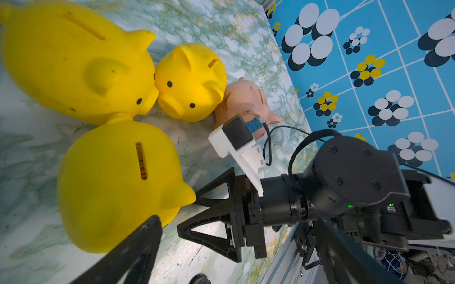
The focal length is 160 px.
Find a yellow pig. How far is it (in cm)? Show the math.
Pixel: (190, 83)
Endpoints: (180, 119), (199, 44)
Apparent size = sqrt((199 - 180)^2 + (119 - 44)^2) = 77 px
Actual size: about 10.2 cm
Depth = focal length * actual size / apparent size = 160 * 10.2 / 77 = 21.2 cm
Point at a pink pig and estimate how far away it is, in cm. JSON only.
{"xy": [244, 102], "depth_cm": 26.6}
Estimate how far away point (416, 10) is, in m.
0.444
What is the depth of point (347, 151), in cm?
14.5
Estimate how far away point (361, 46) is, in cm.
54.2
